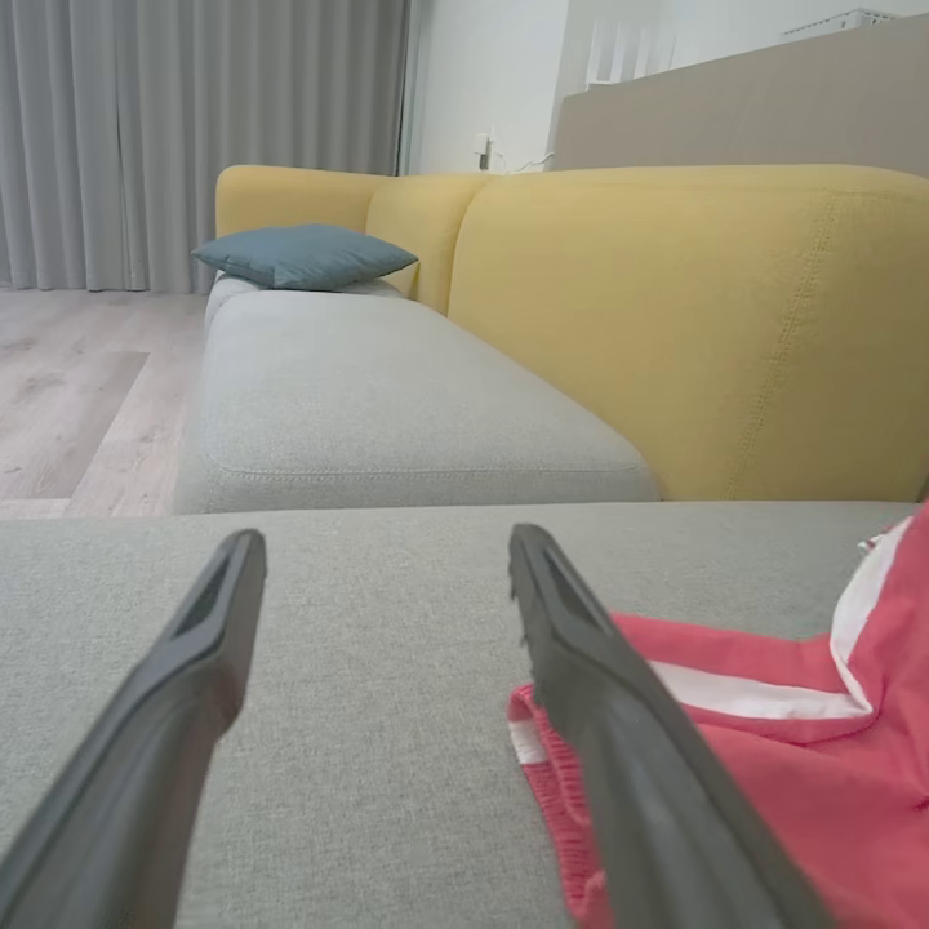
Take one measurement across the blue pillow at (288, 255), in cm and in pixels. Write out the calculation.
True size ≈ 64.0 cm
Edges: (194, 252), (414, 260)
Size in pixels = √((414 − 194)² + (260 − 252)²) = 220 px
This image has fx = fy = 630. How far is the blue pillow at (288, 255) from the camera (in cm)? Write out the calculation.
Distance from the camera = focal length × true size ÷ size in pixels = 630 × 64.0 ÷ 220 = 183.3 cm
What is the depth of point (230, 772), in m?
0.26
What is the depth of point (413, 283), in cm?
191.3
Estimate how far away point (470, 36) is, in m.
2.34
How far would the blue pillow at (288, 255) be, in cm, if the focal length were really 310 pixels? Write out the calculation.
Distance from the camera = focal length × true size ÷ size in pixels = 310 × 64.0 ÷ 220 = 90.2 cm
